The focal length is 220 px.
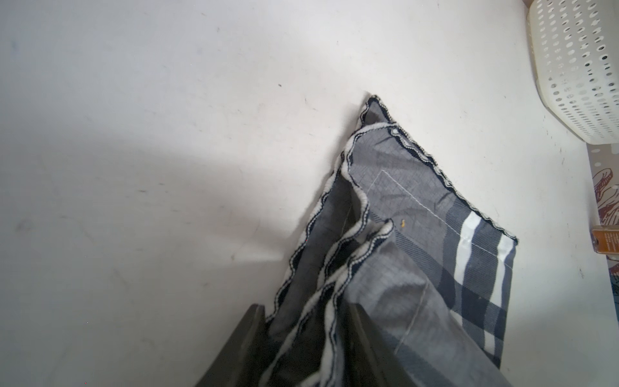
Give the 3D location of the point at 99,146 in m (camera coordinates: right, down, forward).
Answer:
(-0.076, -0.015, 0.079)

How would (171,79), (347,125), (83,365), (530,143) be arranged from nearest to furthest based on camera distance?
(83,365) → (171,79) → (347,125) → (530,143)

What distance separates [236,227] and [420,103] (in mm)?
171

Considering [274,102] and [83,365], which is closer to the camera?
[83,365]

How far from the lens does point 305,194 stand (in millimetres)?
118

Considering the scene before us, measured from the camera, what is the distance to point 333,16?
144 millimetres

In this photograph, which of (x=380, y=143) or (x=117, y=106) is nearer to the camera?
(x=117, y=106)

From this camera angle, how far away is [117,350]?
0.247ft

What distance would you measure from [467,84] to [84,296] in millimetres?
321

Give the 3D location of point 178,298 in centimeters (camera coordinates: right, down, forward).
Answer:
(-5.1, 4.0, 8.6)

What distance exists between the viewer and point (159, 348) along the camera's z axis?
0.081 meters

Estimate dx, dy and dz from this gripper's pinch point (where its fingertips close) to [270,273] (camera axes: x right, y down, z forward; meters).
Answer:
(-0.017, -0.013, 0.009)

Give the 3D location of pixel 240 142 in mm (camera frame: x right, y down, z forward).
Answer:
(-32, -21, 104)

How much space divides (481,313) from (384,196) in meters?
0.130

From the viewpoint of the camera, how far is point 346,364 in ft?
0.256

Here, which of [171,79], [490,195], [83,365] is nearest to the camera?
[83,365]

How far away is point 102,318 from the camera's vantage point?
7.4 centimetres

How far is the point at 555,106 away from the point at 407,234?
0.416 m

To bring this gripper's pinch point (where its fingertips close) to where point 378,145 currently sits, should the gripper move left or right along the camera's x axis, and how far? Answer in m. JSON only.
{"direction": "right", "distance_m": 0.047}

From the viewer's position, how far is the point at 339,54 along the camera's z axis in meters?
0.142

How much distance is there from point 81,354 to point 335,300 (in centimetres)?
9.0

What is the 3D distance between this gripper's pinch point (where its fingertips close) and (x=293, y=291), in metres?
0.013

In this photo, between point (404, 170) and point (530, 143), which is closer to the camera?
point (404, 170)

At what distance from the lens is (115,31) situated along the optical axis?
8.5cm

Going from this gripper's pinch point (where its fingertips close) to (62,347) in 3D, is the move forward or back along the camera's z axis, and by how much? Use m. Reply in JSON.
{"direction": "back", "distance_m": 0.026}

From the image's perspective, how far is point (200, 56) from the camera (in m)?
0.099

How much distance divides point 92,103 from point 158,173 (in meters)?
0.031
